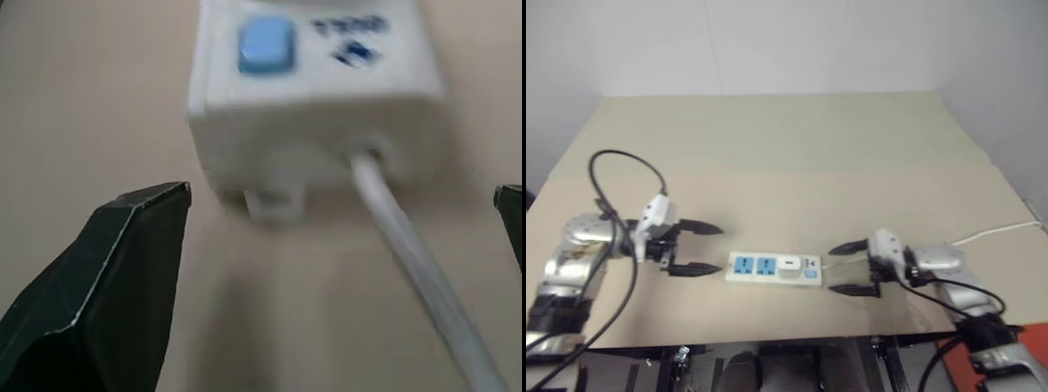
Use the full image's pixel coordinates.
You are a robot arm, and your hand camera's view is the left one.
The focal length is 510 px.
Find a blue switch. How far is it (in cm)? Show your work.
Pixel: (262, 43)
Endpoints: (238, 44), (293, 44)
Apparent size = 293 - 238 = 55 px
Actual size ~ 1.3 cm
Depth = focal length * actual size / apparent size = 510 * 1.3 / 55 = 12.1 cm
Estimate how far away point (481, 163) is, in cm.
14.1
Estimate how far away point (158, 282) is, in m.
0.08
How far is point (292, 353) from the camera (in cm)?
11.3
